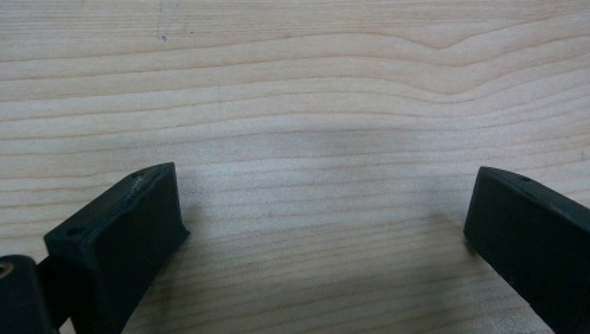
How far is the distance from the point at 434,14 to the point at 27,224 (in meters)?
0.182

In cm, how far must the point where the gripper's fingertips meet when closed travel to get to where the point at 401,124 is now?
3.9

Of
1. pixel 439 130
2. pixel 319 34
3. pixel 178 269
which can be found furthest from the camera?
pixel 319 34

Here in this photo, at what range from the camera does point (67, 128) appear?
0.112m

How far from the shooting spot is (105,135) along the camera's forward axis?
0.365 ft

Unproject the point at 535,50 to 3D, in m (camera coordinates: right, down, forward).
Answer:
(0.105, -0.051, 0.131)

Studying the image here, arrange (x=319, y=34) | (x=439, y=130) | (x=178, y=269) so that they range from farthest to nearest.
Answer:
(x=319, y=34)
(x=439, y=130)
(x=178, y=269)

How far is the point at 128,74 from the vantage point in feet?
0.405

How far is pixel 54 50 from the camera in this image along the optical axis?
12.9 centimetres

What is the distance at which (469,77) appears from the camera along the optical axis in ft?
0.410

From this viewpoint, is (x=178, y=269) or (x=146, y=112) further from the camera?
(x=146, y=112)

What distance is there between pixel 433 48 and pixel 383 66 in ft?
0.085

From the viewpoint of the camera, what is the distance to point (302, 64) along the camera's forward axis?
0.127 meters

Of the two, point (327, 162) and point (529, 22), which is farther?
point (529, 22)

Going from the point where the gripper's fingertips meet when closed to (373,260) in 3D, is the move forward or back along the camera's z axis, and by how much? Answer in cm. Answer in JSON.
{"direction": "back", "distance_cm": 2.0}

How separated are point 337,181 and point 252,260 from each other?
3.8 cm

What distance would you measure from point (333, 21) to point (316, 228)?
97mm

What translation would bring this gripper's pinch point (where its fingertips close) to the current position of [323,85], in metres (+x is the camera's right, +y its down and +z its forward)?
(0.002, -0.041, 0.009)

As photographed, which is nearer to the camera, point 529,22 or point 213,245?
point 213,245

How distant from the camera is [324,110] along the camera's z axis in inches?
4.61

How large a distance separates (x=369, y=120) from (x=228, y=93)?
5.6cm

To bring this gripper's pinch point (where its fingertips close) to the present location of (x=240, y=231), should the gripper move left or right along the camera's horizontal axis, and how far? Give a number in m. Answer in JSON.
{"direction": "left", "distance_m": 0.027}

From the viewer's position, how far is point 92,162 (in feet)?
0.349

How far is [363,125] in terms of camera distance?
4.51 inches

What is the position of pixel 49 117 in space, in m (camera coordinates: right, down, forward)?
(-0.094, -0.019, 0.114)

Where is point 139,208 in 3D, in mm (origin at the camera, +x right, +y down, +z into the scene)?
(-35, 9, 68)

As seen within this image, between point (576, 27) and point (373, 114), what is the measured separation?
0.109 meters
